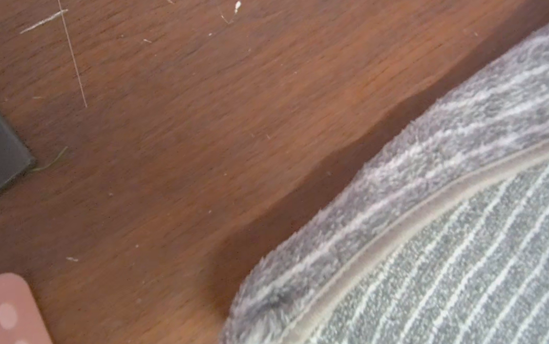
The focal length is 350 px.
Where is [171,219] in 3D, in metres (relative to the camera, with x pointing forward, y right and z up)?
(0.172, -0.048, -0.020)

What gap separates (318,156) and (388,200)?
1.55 inches

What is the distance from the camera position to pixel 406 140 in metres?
0.173

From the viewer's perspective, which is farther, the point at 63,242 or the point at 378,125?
the point at 378,125

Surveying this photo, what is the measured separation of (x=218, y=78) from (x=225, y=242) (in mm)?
77

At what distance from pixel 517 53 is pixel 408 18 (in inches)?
2.31

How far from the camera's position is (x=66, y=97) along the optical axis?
6.69 inches

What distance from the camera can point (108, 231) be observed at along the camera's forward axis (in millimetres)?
169

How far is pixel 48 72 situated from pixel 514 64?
0.770 feet

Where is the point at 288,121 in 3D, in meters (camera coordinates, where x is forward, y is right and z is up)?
(0.181, 0.008, 0.025)

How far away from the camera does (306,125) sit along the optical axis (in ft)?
0.597

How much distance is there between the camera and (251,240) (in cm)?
17.5

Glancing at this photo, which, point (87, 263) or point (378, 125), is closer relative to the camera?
point (87, 263)

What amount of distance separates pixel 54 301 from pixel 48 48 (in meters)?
0.110

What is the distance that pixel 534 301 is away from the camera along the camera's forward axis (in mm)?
181

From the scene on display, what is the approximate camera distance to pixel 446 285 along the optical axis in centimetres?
17.7

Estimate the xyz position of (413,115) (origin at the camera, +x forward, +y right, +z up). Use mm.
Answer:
(189, 76, 29)

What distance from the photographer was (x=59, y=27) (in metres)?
0.171

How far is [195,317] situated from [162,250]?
3.2 cm

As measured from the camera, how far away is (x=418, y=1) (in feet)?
0.646
